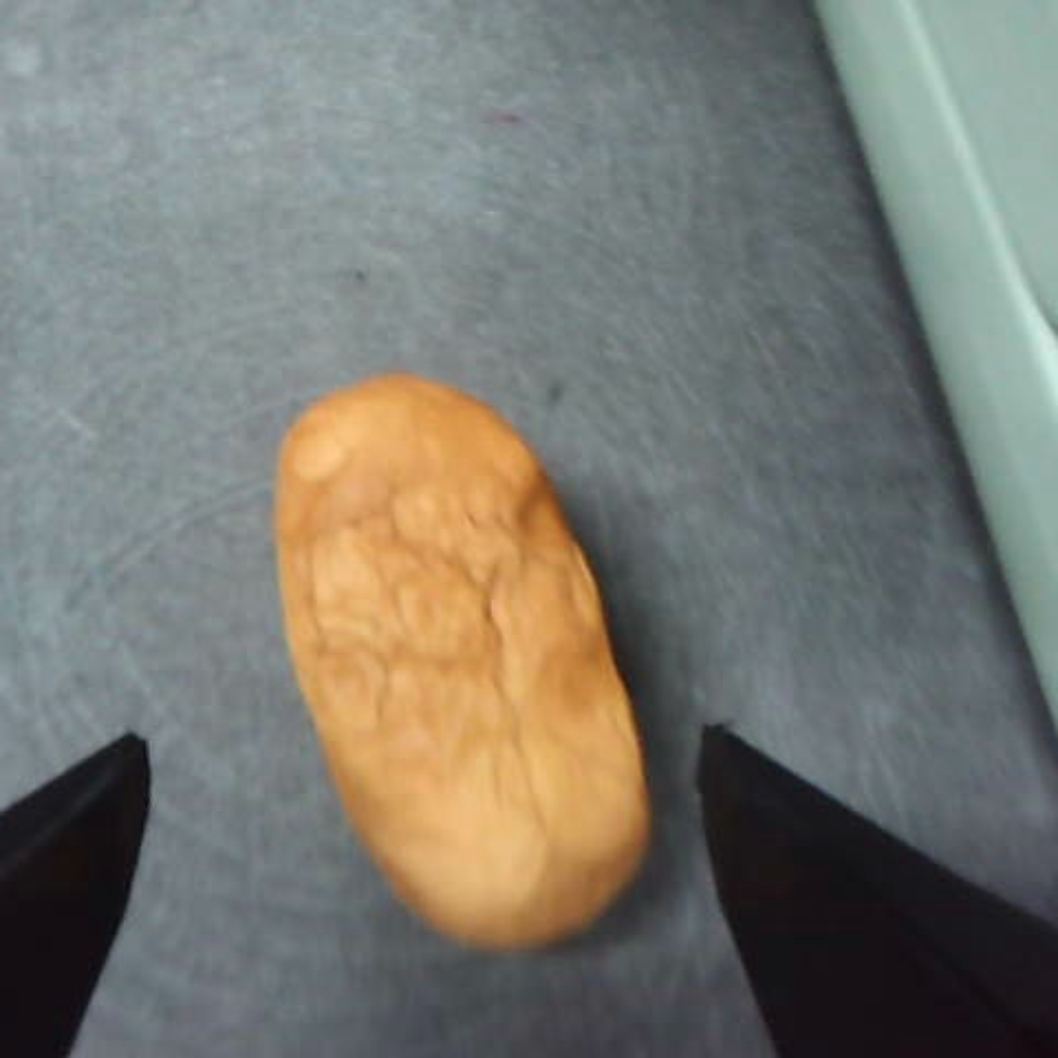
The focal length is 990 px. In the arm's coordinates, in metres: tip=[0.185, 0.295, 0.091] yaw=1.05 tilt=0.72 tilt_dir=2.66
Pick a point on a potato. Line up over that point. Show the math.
Potato: at (461, 649)
Where the gripper would land: (433, 784)
Offset right in the picture ≈ 0.004 m
Offset up in the picture ≈ 0.019 m
Picture right, in the arm's axes = (cos(yaw), sin(yaw)) = (cos(1.05), sin(1.05)) = (0.498, 0.867)
Picture up, in the arm's axes = (-sin(yaw), cos(yaw)) = (-0.867, 0.498)
Move = offset right × picture right + offset up × picture up = 0.004 × (0.498, 0.867) + 0.019 × (-0.867, 0.498) = (-0.014, 0.013) m
Target = tip + move = (0.185, 0.295) + (-0.014, 0.013) = (0.171, 0.308) m
Length of the move = √((-0.014)² + 0.013²) = 0.019 m
Lined up to begin with (within 0.02 m)? 0.019 < 0.02, so yes
